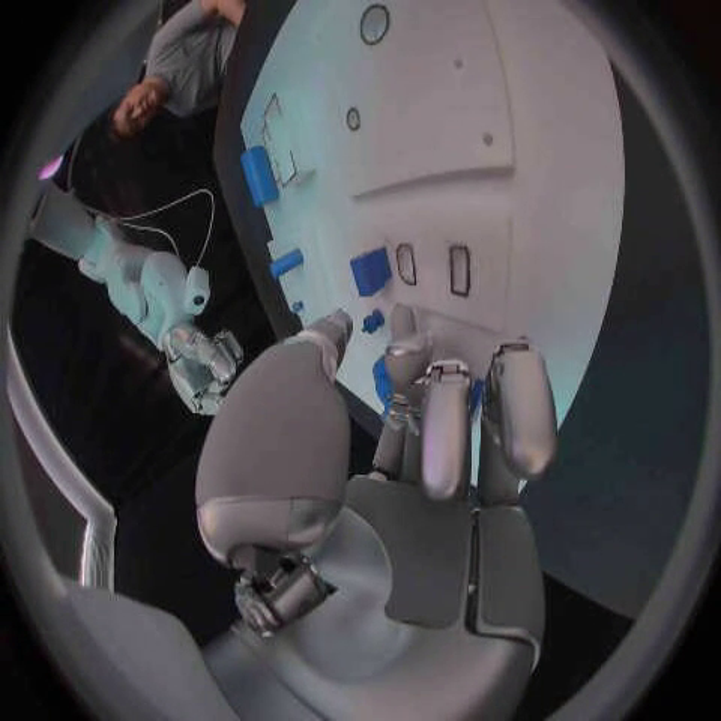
Any idea how far the surface at [286, 241] is from the surface at [401, 245]? Answer in a sentence.
Taking depth into account, the surface at [286, 241] and the surface at [401, 245] are 19.0cm apart.
Work out how far the surface at [457, 176] is from the camera's viewpoint. Answer in a sentence.
The camera sees the surface at [457, 176] at a depth of 8.2cm.
Work out which of the surface at [497, 322] and the surface at [401, 245] is closer to the camera. Answer in a sentence.
Comparing the surface at [497, 322] with the surface at [401, 245], the nearer to the camera is the surface at [497, 322].
How much farther than the surface at [445, 211] is the surface at [373, 289] from the camera? Answer in a sentence.
The front-to-back separation from the surface at [445, 211] back to the surface at [373, 289] is 3.9cm.
How far is the surface at [461, 144] to the surface at [445, 211]? Answer in a sentence.
The distance from the surface at [461, 144] to the surface at [445, 211] is 2.9cm.
Distance of the surface at [457, 176] relative to the surface at [373, 289]? Answer in a sentence.
The distance of the surface at [373, 289] from the surface at [457, 176] is about 7.5cm.
Looking at this photo, what's the depth of the surface at [286, 241]? Answer in a sentence.
Measured from the camera, the surface at [286, 241] is 24.5cm away.
Can you tell how far the surface at [461, 144] is from the camera? Answer in a sentence.
The surface at [461, 144] sits 6.7cm from the camera.
